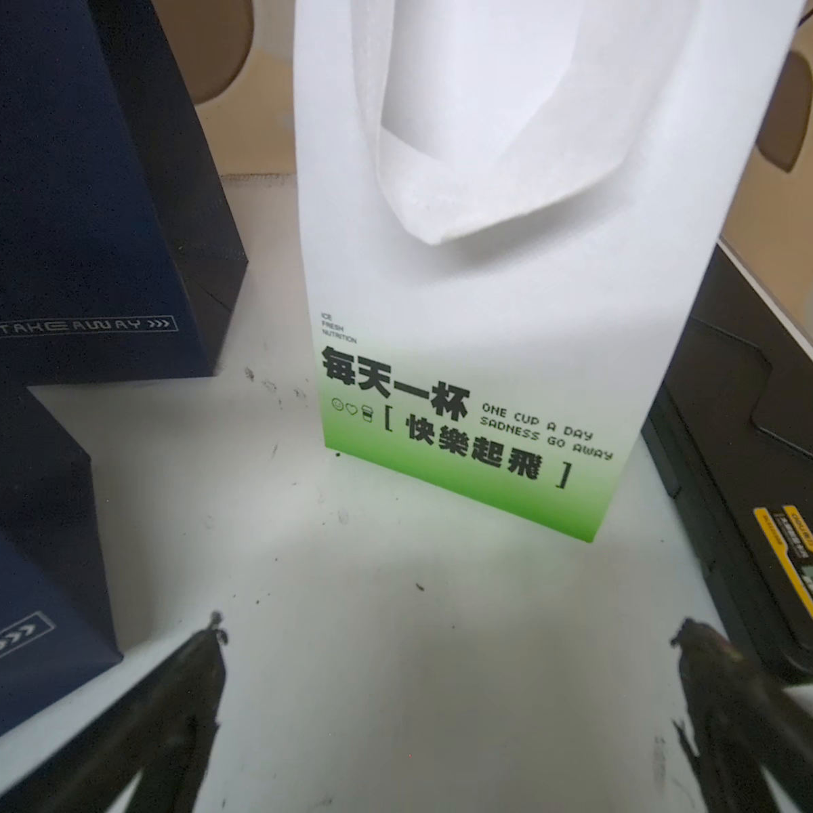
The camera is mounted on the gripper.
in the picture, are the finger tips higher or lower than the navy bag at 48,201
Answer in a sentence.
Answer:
In the picture, the finger tips appear lower than the navy bag at 48,201.
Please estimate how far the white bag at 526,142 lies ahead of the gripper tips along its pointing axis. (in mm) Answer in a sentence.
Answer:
Depth-wise, along the approach, the white bag at 526,142 lies in front of the fingers by 58 mm.
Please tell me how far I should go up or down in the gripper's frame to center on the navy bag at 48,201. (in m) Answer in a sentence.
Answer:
The up/down offset of the navy bag at 48,201 from the tool axis, in the gripper frame, is 0.072 m up.
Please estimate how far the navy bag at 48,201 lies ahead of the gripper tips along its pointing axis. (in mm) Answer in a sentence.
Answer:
Depth-wise, along the approach, the navy bag at 48,201 lies in front of the fingers by 127 mm.
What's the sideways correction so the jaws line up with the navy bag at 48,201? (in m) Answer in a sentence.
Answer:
The arm's lateral step to align the jaws with the navy bag at 48,201 is 0.157 m to the left.
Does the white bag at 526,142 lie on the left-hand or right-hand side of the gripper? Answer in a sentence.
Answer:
Measured against the claw, the white bag at 526,142 lies right.
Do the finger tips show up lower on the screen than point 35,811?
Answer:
No.
